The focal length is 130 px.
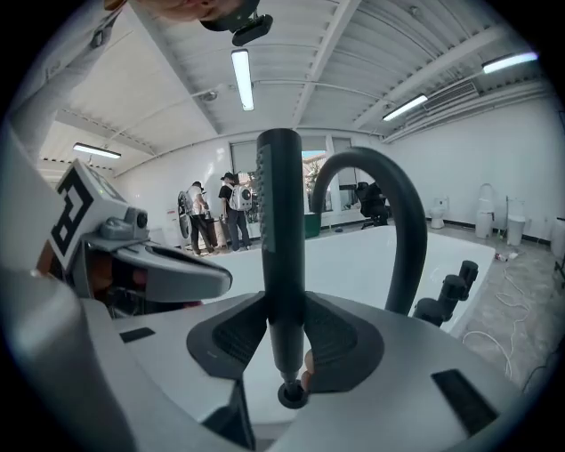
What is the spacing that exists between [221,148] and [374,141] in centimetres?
444.4

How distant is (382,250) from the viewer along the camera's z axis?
81.7 cm

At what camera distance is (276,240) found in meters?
0.08

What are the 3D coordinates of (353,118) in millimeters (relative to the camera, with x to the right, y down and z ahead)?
(1854, -2833, 2724)

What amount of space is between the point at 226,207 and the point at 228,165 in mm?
1351

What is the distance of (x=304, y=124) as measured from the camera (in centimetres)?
290.3

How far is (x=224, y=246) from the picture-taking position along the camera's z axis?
2967 mm

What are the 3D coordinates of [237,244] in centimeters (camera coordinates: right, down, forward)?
(-94.6, 38.0, 270.9)

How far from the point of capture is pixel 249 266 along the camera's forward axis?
71.2 cm

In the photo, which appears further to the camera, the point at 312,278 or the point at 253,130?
the point at 253,130

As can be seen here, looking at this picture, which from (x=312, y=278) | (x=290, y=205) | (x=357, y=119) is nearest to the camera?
(x=290, y=205)

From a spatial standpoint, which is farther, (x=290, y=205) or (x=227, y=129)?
(x=227, y=129)

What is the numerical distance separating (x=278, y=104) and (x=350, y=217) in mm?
3315

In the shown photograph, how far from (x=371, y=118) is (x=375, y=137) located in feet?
3.20

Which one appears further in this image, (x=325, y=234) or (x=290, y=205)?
(x=325, y=234)

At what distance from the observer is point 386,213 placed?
2.33 metres

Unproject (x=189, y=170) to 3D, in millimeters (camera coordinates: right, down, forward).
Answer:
(-2383, -1420, 2897)

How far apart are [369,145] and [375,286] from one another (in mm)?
4362

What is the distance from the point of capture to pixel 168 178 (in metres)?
2.85

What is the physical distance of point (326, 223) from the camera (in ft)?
11.57

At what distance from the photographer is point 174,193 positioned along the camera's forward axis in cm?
293.4

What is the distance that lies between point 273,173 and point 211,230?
3.09 meters

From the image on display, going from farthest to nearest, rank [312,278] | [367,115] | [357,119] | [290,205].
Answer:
[357,119], [367,115], [312,278], [290,205]
